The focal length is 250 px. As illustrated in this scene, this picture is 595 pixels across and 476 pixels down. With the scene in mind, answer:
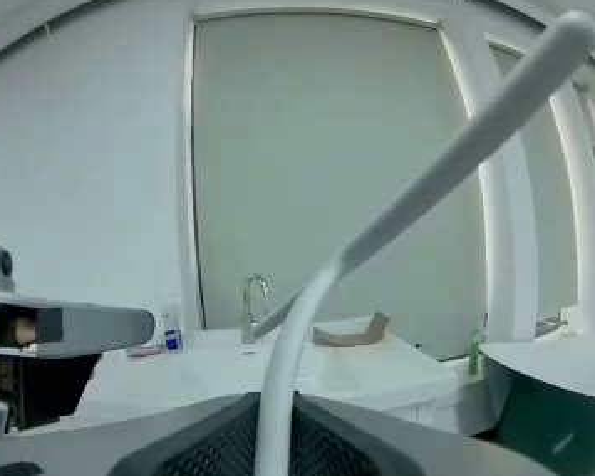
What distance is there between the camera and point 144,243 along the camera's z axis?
90.7 cm

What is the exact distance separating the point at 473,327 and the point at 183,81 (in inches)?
78.35

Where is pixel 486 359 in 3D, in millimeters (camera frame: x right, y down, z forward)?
(791, 478, 848)

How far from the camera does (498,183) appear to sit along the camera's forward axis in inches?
46.62

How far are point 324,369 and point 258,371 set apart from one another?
191 millimetres

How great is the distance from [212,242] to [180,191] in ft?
0.880

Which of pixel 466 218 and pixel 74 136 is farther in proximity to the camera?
pixel 466 218

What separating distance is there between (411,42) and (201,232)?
1667mm

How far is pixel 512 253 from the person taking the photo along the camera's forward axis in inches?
44.16

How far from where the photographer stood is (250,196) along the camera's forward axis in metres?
1.157

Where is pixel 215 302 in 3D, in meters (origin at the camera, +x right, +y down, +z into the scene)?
(-0.378, 0.296, 1.099)

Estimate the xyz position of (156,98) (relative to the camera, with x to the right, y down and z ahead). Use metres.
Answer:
(-0.613, -0.642, 0.969)

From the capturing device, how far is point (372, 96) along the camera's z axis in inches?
49.87

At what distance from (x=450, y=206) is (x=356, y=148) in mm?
590

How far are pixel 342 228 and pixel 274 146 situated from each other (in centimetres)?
51.1

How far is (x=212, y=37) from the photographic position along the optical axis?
1201mm

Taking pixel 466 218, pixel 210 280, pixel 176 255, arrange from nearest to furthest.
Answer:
pixel 176 255, pixel 210 280, pixel 466 218

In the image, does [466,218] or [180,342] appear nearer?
[180,342]

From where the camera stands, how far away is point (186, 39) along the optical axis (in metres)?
1.065

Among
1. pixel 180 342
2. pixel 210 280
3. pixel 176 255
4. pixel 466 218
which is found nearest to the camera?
pixel 180 342

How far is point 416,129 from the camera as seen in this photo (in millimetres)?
1277

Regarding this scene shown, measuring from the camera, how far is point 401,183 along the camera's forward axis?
4.088ft

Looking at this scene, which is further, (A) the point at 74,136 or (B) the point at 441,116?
(B) the point at 441,116
